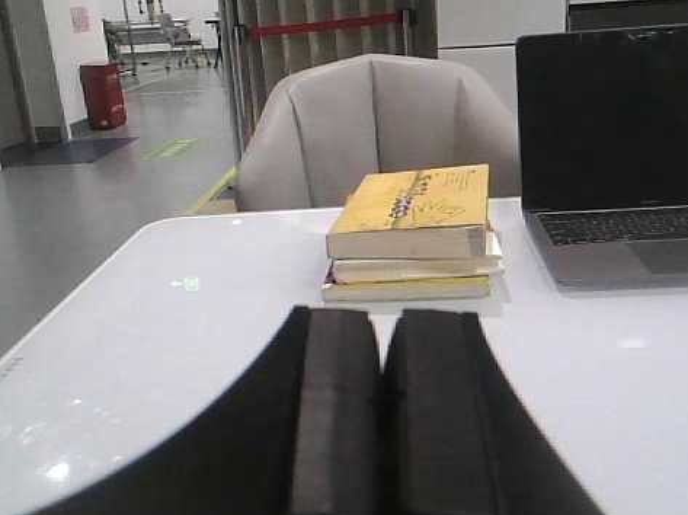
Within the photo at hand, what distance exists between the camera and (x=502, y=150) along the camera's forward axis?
3.596 ft

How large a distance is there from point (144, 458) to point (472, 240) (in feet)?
1.870

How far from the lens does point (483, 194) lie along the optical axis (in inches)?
27.68

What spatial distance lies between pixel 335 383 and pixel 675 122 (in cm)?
81.2

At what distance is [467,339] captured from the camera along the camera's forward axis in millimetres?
107

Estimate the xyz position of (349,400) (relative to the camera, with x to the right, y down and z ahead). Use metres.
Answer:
(0.001, 0.018, 0.094)

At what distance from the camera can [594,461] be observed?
0.423 m

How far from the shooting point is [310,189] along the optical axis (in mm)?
1194

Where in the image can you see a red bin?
[102, 96]

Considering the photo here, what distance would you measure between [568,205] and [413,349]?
76.9cm

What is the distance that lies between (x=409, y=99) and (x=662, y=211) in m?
0.509

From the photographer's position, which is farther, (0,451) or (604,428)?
(0,451)

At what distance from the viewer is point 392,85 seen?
1.179 meters

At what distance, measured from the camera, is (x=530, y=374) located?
51.8 cm

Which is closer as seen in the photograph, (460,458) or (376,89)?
(460,458)

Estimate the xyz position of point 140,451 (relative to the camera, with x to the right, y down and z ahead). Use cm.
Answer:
(-13.0, 12.4, 48.3)

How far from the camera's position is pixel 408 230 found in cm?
64.1

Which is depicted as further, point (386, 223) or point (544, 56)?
point (544, 56)
